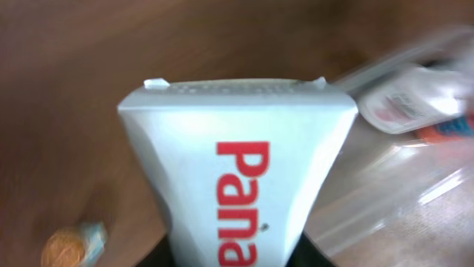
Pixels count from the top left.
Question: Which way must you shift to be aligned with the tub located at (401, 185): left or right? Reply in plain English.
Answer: right

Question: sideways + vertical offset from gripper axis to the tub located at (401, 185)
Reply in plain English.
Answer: Shift 0.218 m right and 0.129 m down.

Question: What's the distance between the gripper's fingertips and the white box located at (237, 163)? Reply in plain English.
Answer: Around 0.050 m to the white box.

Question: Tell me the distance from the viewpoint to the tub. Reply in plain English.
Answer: Its depth is about 0.318 m.

